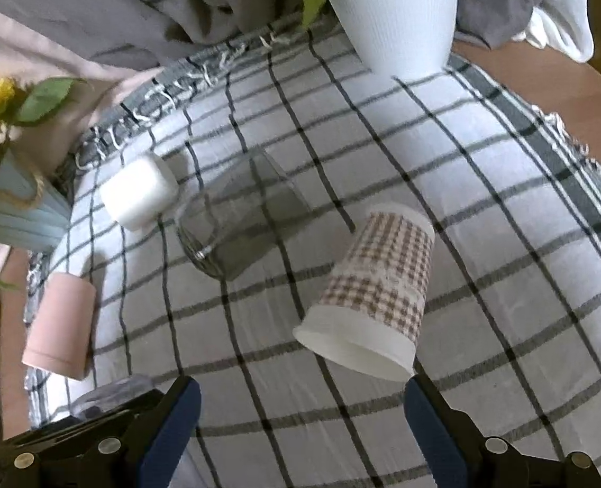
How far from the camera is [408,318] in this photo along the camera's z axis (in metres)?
0.154

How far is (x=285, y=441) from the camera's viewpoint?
7.49 inches

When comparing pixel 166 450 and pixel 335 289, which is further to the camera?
pixel 335 289

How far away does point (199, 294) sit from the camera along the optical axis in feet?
0.871

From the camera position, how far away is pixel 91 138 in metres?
0.422

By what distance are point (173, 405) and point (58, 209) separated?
0.461m

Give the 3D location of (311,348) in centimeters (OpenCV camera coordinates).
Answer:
(0.7, 6.5, 19.7)

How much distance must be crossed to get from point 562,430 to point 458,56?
0.371 metres

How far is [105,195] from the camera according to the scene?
28.0cm

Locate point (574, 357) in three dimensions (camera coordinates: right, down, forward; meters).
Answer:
(0.184, 0.067, 0.150)

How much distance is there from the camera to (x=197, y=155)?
35.1cm

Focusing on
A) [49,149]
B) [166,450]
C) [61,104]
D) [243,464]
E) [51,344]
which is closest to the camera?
[166,450]

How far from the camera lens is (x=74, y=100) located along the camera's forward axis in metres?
0.357

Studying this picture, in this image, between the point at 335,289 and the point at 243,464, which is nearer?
the point at 335,289

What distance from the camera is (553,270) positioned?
0.180 metres

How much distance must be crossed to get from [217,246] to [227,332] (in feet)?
0.231

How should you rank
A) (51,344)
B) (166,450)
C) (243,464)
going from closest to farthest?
1. (166,450)
2. (243,464)
3. (51,344)

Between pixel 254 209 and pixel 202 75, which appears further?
pixel 202 75

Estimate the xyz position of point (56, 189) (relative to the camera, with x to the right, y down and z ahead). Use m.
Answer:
(-0.400, -0.108, 0.426)

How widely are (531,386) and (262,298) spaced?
0.669 ft

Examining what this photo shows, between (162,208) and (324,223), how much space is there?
0.172 meters

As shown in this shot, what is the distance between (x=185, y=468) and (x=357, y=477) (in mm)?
129

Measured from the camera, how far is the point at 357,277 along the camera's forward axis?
164 mm
